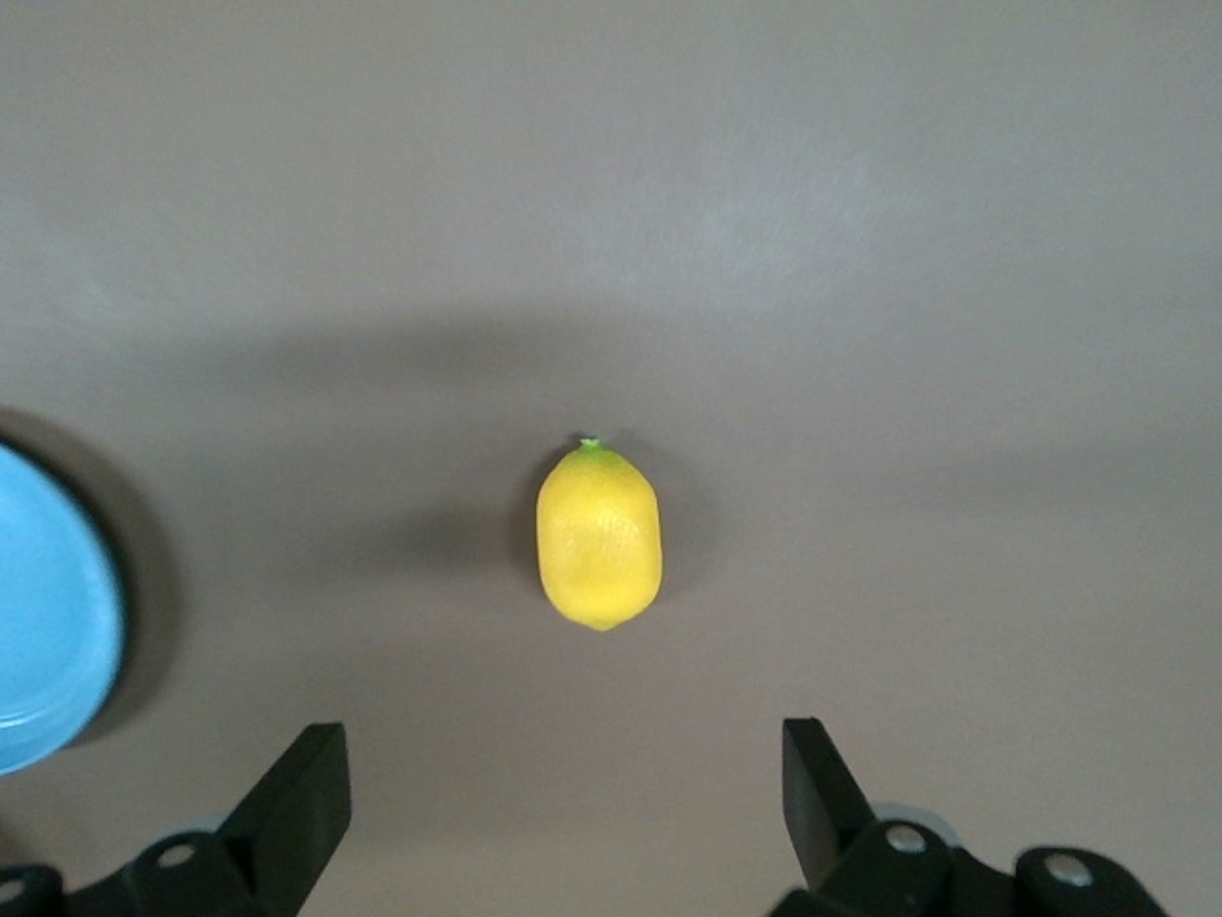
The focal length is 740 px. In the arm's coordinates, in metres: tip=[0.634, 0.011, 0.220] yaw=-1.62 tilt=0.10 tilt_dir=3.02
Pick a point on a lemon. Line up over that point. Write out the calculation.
Lemon: at (600, 526)
Going straight down, the gripper lands at: (590, 513)
Offset right in the image ≈ 0.005 m
Offset up in the image ≈ -0.006 m
Image right, in the arm's axes = (cos(yaw), sin(yaw)) = (cos(-1.62), sin(-1.62)) = (-0.049, -0.999)
Image up, in the arm's axes = (-sin(yaw), cos(yaw)) = (0.999, -0.049)
Move = offset right * image right + offset up * image up = 0.005 * (-0.049, -0.999) + (-0.006) * (0.999, -0.049) = (-0.006, -0.005) m
Target = tip + move = (0.634, 0.011) + (-0.006, -0.005) = (0.628, 0.006) m
Distance to move = sqrt((-0.006)^2 + (-0.005)^2) = 0.008 m
Lined up already (within 0.02 m)? 0.008 < 0.02, so yes
